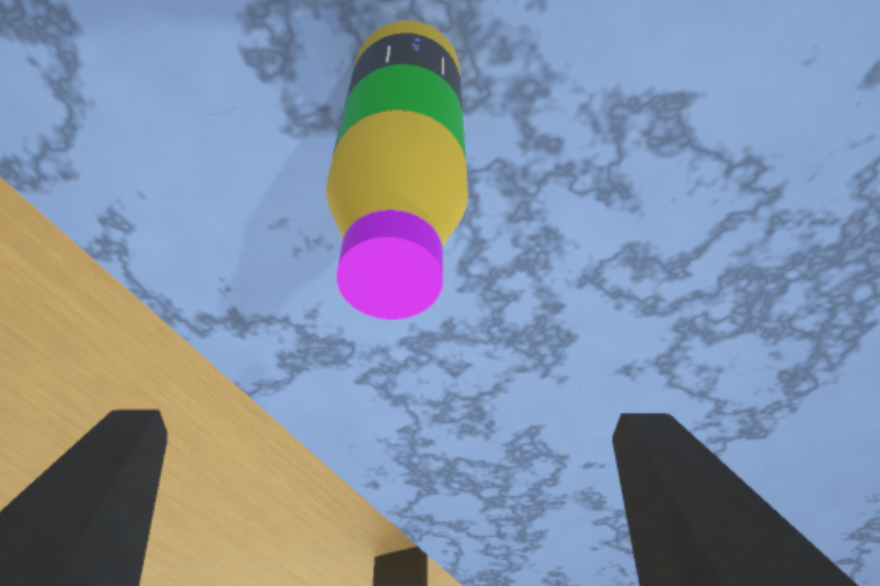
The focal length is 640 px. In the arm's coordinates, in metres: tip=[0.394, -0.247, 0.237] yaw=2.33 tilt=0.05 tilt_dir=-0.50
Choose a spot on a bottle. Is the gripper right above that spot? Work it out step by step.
Bottle: at (398, 170)
Where the gripper would land: (417, 6)
Error right in the picture ~ -0.003 m
Error up in the picture ~ -0.010 m
Picture right, in the arm's axes = (cos(yaw), sin(yaw)) = (cos(2.33), sin(2.33)) = (-0.688, 0.725)
Picture up, in the arm's axes = (-sin(yaw), cos(yaw)) = (-0.725, -0.688)
Move = error right * picture right + error up * picture up = -0.003 * (-0.688, 0.725) + (-0.010) * (-0.725, -0.688) = (0.009, 0.005) m
New position = tip + move = (0.394, -0.247) + (0.009, 0.005) = (0.403, -0.242) m
Length of the move = sqrt(0.009**2 + 0.005**2) = 0.010 m
Lined up (within 0.02 m)? 0.010 < 0.02, so yes
